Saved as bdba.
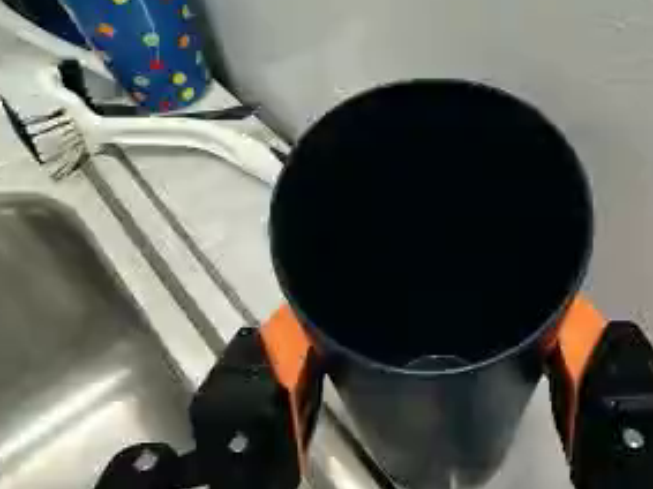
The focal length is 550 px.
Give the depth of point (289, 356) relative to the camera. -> About 14.9 cm.
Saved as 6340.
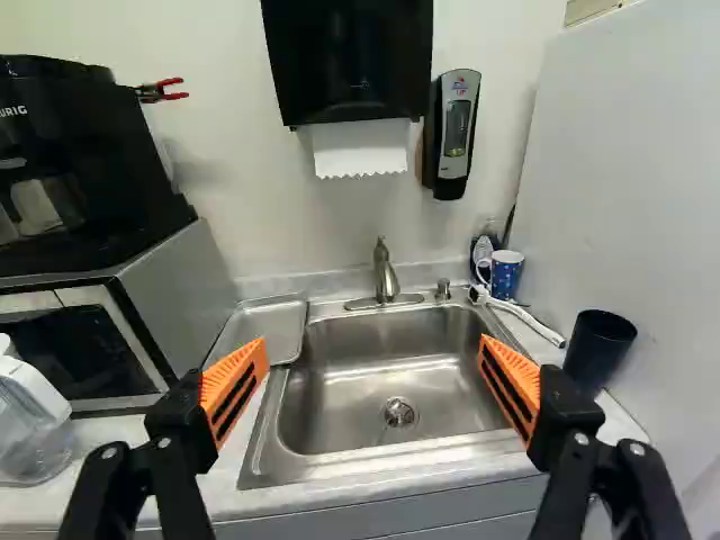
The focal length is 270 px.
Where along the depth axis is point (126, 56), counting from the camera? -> It's about 57.3 cm away.
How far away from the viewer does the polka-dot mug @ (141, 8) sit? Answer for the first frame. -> Estimated at 36.6 cm.
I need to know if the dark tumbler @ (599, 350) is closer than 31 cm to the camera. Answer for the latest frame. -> No
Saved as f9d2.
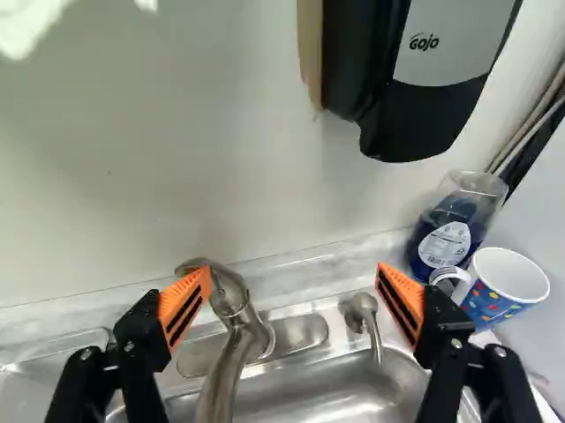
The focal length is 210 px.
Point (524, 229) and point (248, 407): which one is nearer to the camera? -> Point (524, 229), by the look of it.
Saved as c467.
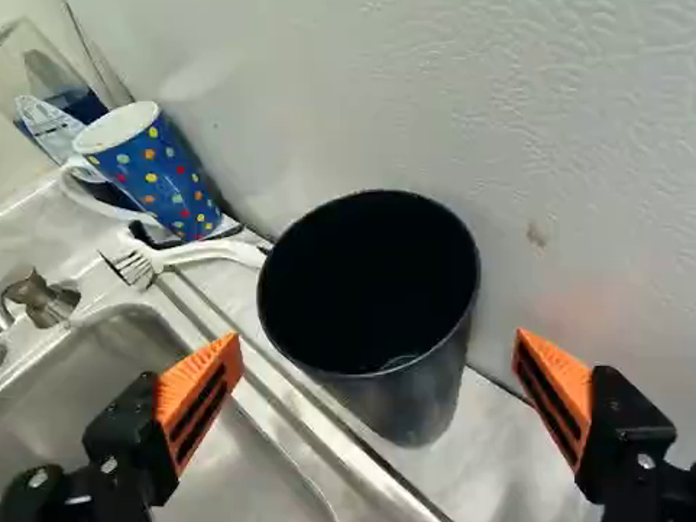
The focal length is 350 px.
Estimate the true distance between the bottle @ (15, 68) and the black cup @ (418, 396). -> Looks like 48.2 cm.
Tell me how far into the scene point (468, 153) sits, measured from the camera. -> 12.8 cm.
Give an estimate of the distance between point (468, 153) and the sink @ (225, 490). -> Somewhere around 49.7 cm.
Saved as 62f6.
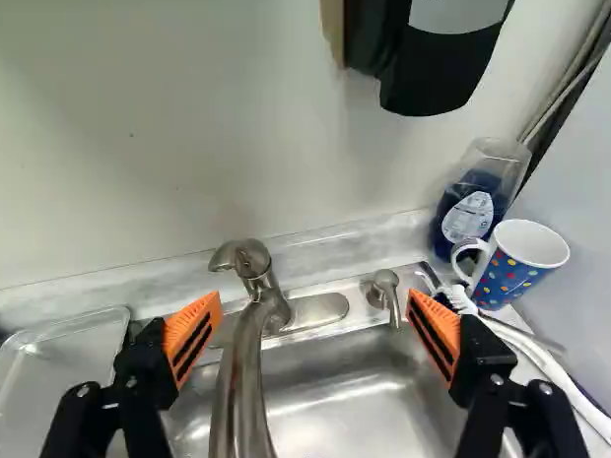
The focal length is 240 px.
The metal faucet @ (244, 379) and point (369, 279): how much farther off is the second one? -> Point (369, 279) is 28.3 cm farther back.
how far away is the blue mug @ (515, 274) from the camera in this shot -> Maybe 30.2 cm.
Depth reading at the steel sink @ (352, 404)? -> Maybe 46.3 cm.
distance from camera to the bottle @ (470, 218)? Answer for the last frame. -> About 35.1 cm.
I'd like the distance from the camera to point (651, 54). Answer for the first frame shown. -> About 12.5 cm from the camera.
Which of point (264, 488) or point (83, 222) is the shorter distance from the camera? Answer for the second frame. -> Point (264, 488) is closer.
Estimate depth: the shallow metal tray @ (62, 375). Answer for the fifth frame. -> It's about 37.8 cm away.
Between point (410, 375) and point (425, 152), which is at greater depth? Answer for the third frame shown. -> Point (410, 375).
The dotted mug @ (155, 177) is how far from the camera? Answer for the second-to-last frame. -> I'd estimate 36.9 cm.
